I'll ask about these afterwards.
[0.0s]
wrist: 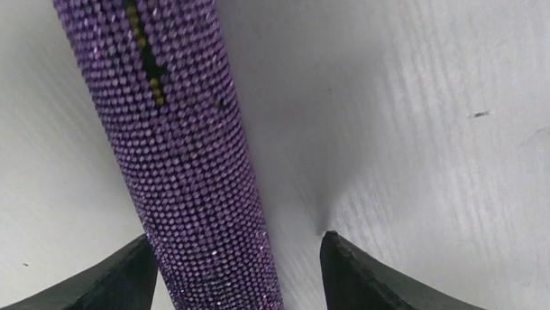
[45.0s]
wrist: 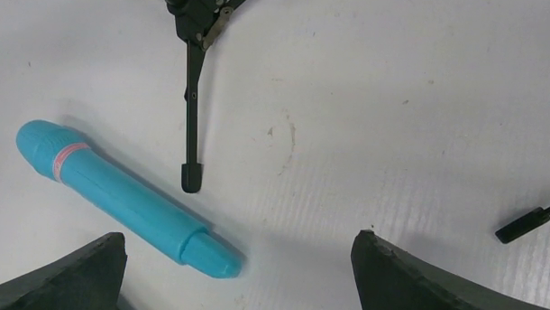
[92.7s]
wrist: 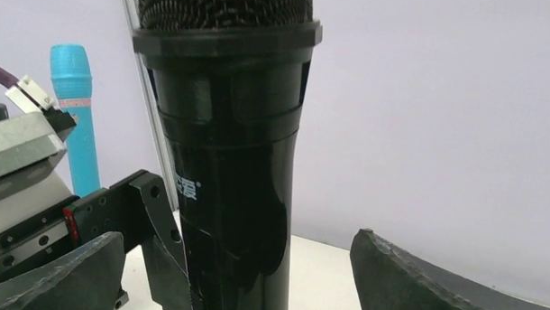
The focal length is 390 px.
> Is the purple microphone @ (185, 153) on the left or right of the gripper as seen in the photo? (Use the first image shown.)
left
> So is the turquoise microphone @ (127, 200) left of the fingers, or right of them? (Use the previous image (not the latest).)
left
